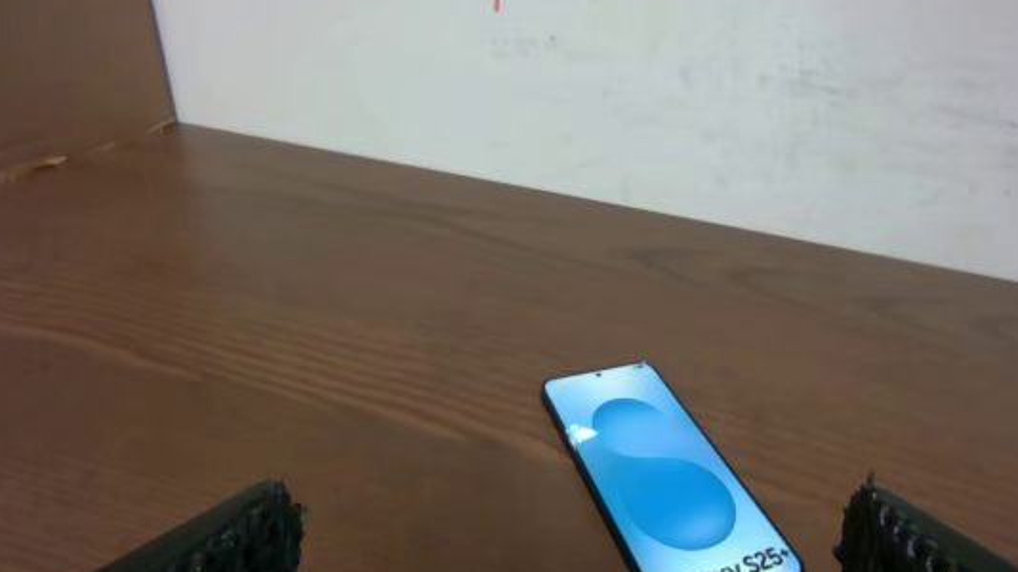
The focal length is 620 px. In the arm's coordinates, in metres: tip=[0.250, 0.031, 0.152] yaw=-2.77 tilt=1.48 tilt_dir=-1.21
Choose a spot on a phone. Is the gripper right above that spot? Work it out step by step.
Phone: at (673, 498)
Where the gripper would land: below the picture
Offset right in the picture ≈ 0.069 m
Offset up in the picture ≈ 0.143 m
Picture right, in the arm's axes = (cos(yaw), sin(yaw)) = (cos(-2.77), sin(-2.77)) = (-0.932, -0.363)
Picture up, in the arm's axes = (-sin(yaw), cos(yaw)) = (0.363, -0.932)
Move = offset right × picture right + offset up × picture up = 0.069 × (-0.932, -0.363) + 0.143 × (0.363, -0.932) = (-0.012, -0.158) m
Target = tip + move = (0.250, 0.031) + (-0.012, -0.158) = (0.238, -0.127) m
Distance to move = √((-0.012)² + (-0.158)²) = 0.158 m
Lined up (within 0.02 m)? 0.158 ≥ 0.02, so no
